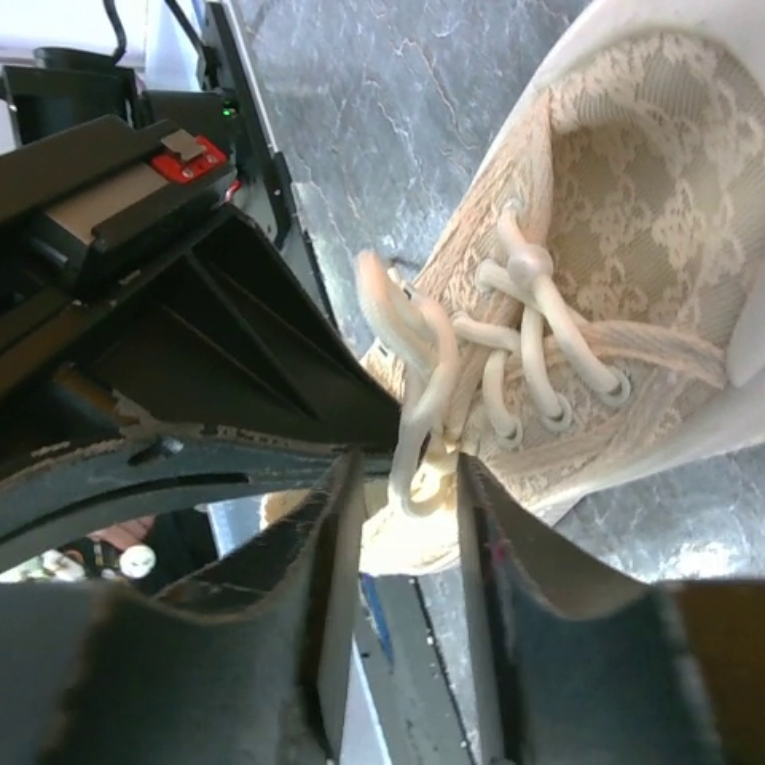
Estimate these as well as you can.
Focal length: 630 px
Query: The distance from the gripper fingertips to the shoe is what in m?
Result: 0.074 metres.
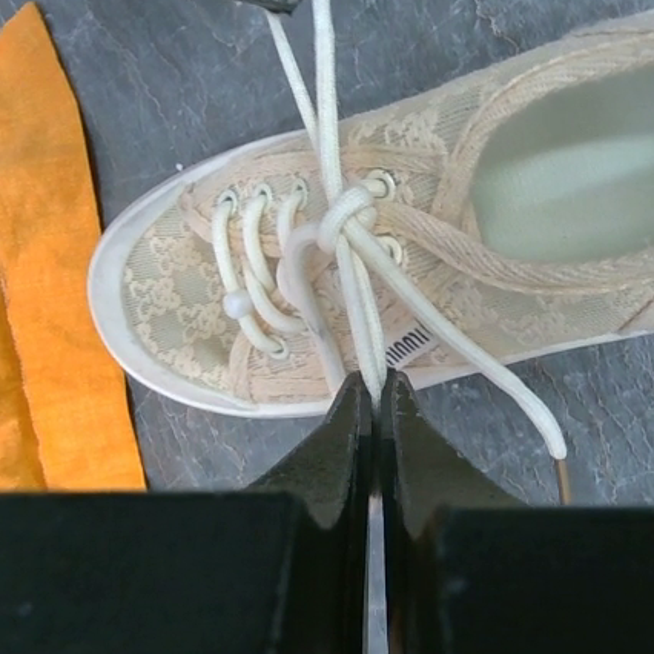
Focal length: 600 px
Query: The distance from the gripper fingertips to the knot near x=355, y=201 is what in m?
Result: 0.046 metres.
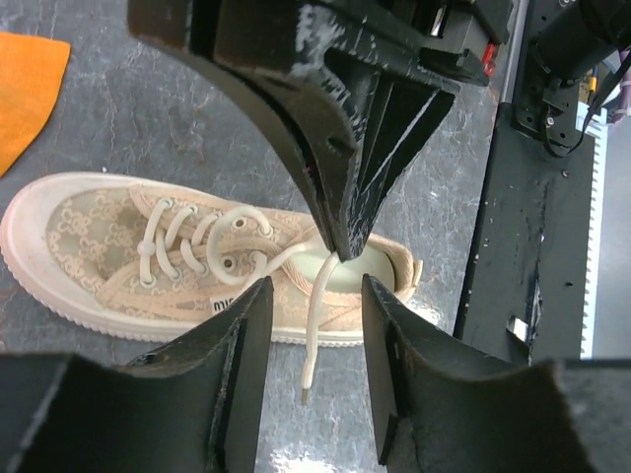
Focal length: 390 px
Query: The distance from the gripper fingertips to the shoe is what in m?
Result: 0.139 metres.
